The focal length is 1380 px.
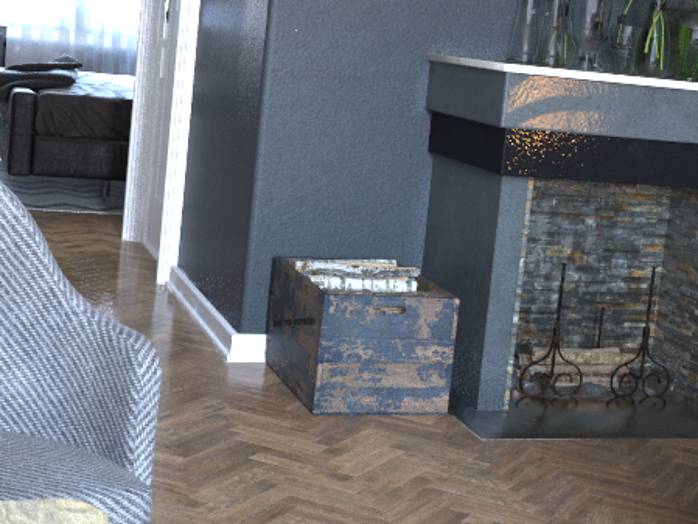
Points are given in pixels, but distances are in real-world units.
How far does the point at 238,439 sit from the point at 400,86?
1.31m

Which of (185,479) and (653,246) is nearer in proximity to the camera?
(185,479)

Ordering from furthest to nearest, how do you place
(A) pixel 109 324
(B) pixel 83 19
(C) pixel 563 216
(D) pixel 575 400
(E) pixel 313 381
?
(B) pixel 83 19, (C) pixel 563 216, (D) pixel 575 400, (E) pixel 313 381, (A) pixel 109 324

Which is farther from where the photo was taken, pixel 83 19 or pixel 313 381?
pixel 83 19

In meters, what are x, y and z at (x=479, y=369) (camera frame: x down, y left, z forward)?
(0.30, -0.36, 3.85)

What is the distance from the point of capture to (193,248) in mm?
4947

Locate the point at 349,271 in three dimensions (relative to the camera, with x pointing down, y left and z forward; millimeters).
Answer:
(26, -2, 3943)

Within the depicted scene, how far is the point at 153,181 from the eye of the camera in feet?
19.7

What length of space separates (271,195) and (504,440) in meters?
1.07

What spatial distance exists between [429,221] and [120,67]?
225 inches

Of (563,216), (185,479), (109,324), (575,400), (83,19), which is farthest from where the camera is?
(83,19)

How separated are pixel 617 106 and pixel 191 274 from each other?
1.83 m

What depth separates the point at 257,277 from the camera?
4.18 metres

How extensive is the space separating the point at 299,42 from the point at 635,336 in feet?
4.90

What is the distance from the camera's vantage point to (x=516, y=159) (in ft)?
12.2

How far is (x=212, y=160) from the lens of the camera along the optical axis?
4.71 metres

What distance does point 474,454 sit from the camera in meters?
3.46

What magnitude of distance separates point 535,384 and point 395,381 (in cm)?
59

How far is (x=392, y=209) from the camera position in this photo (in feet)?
14.0

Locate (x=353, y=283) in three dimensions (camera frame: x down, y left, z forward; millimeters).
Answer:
(59, -15, 3820)

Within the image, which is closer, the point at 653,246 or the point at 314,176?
the point at 314,176

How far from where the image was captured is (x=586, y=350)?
4221 mm

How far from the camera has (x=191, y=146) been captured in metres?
5.07
